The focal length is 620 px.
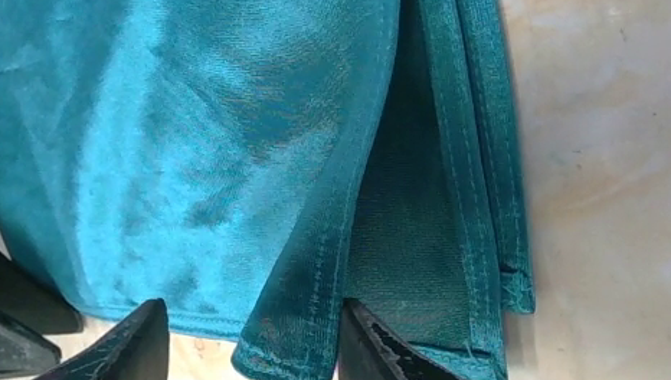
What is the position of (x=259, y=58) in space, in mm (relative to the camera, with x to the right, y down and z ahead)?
(-21, -36, 170)

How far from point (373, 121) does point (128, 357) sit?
0.267ft

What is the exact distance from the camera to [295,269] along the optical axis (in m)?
0.16

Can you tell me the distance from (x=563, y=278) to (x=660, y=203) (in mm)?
26

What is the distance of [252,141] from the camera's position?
0.591ft

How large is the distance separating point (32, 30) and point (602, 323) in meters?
0.22

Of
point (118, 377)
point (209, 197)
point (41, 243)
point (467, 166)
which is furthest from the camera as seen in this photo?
point (41, 243)

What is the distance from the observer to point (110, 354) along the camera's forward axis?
0.10 metres

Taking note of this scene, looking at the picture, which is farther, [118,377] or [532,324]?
[532,324]

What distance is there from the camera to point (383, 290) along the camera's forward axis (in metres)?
0.17

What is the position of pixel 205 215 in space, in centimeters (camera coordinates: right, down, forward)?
(-4.3, 0.8, 20.3)

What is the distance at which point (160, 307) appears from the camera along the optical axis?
0.437 feet

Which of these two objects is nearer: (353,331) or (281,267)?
(353,331)

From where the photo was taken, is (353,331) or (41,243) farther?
(41,243)

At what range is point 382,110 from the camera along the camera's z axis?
0.499ft

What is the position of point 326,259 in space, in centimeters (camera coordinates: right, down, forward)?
(-0.3, 1.7, 15.5)

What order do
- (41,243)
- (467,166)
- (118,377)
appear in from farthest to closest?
(41,243)
(467,166)
(118,377)

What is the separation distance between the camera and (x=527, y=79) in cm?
13.3

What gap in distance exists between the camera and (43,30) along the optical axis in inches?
8.91

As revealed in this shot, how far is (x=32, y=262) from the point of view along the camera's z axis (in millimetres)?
277

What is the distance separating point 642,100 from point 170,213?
15.0 cm

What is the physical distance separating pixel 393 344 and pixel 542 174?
0.05 m

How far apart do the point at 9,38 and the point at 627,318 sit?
237mm
